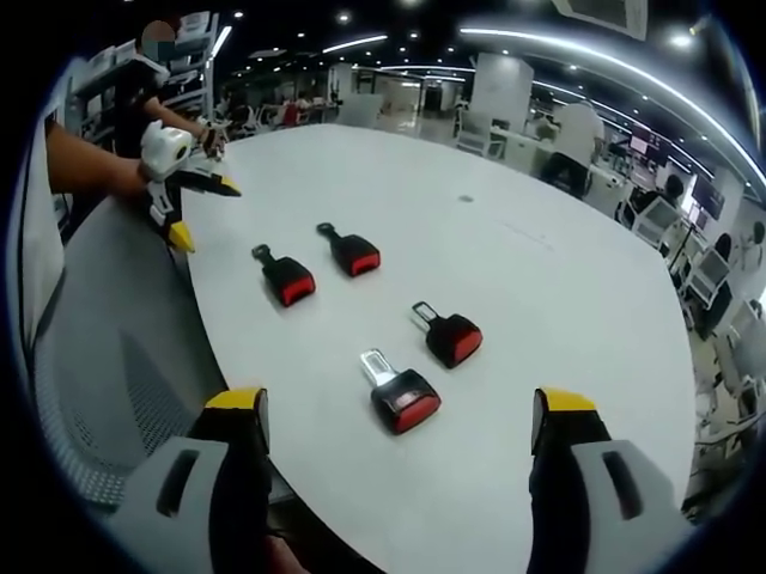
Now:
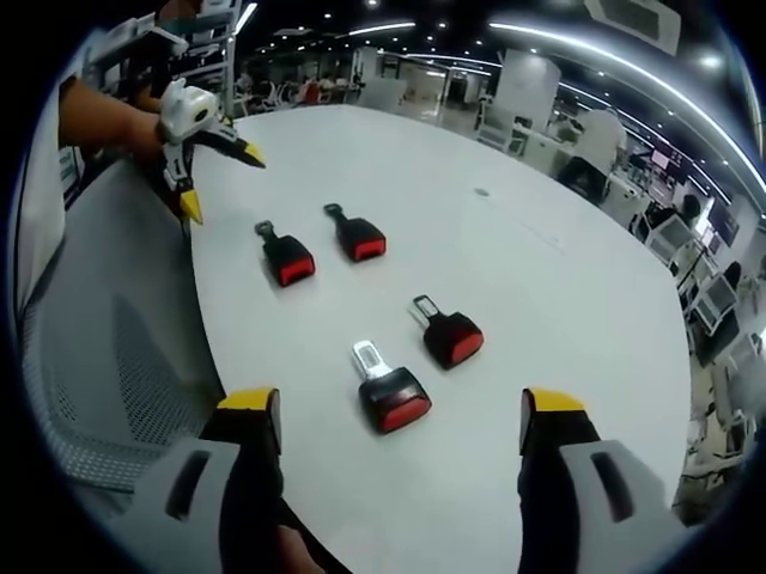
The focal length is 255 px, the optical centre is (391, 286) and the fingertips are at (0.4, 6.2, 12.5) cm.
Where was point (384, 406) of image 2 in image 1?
[396, 407]
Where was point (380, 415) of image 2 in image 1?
[393, 417]
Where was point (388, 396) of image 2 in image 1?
[399, 397]
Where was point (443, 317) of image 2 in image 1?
[442, 320]
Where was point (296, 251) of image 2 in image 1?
[295, 271]
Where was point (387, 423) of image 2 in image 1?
[400, 424]
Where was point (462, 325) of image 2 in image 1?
[461, 326]
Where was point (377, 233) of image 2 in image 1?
[371, 248]
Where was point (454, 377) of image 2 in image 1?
[459, 374]
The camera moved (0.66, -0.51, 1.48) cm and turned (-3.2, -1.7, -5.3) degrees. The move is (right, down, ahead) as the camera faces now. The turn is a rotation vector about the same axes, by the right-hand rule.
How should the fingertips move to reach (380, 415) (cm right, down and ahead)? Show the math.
In image 1: (393, 417)
Lens distortion: small
Without the rotation = (393, 417) rotated by (3.2, 1.7, 5.3) degrees = (389, 399)
Disparity in y = 399 - 415 = -16 px
Pixels from centre = 399 - 286 = 113 px
Depth = (focal length · move down - pixels from centre · move ahead) / disparity = (255 · (-0.51) - 113 · 1.48) / (-16) = (-130.05 - 167.24) / (-16) = -297.29 / (-16) = 18.6 cm
Right of the camera ≈ -0.9 cm
Down from the camera ≈ 10.4 cm
From the fingertips = (right, down, depth) - fingertips = (-0.9, 10.4, 18.6) - (0.4, 6.2, 12.5) = (-1.3, 4.2, 6.1) cm
Between the fingers? no
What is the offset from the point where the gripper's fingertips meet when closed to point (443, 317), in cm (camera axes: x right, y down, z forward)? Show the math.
In image 1: (442, 320)
Lens distortion: small
Without the rotation = (442, 320) rotated by (3.2, 1.7, 5.3) degrees = (447, 311)
Disparity in y = 311 - 317 = -6 px, too small to triangulate
Depth by eye ≈ 26.4 cm
Right of the camera = (x - centre x) · depth / focal length = (443 - 391) · 26.4 / 255 = 5.4 cm
Down from the camera = (y - centre y) · depth / focal length = (317 - 286) · 26.4 / 255 = 3.2 cm
From the fingertips = (right, down, depth) - fingertips = (5.4, 3.2, 26.4) - (0.4, 6.2, 12.5) = (5.0, -3.0, 13.9) cm
Between the fingers? no
